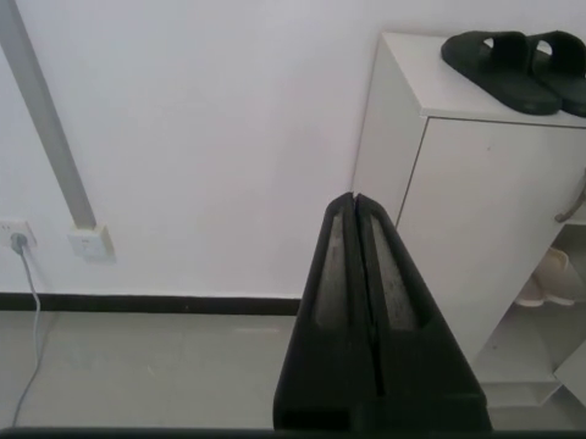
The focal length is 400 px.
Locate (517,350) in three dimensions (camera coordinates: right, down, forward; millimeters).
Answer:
(485, 284, 822)

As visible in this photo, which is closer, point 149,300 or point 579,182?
point 579,182

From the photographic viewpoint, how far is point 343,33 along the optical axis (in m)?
0.58

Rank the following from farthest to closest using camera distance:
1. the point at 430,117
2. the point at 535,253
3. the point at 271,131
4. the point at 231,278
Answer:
the point at 231,278
the point at 271,131
the point at 535,253
the point at 430,117

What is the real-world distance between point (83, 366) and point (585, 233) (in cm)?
105.2

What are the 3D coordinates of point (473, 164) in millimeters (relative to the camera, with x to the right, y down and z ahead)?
(194, -60, 416)

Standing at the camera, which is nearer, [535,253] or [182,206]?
[535,253]

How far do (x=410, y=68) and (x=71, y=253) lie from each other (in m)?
0.74

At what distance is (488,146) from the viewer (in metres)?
0.40

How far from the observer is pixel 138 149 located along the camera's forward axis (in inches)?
27.20

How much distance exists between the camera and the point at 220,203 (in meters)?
0.76

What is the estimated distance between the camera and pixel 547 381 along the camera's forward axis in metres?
0.77

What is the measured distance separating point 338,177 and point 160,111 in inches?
12.51

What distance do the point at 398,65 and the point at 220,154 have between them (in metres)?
0.35

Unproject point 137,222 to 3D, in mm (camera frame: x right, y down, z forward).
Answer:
(-299, 6, 792)

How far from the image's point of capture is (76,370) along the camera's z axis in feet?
2.85

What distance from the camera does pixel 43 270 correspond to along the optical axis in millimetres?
872

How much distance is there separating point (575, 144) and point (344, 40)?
0.34m

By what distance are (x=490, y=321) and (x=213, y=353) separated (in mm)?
587

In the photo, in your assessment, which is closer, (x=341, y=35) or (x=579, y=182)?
(x=579, y=182)

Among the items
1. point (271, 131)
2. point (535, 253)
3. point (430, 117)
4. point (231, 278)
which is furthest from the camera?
point (231, 278)

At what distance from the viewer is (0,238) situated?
0.81 meters

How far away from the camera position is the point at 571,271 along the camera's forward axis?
2.417ft
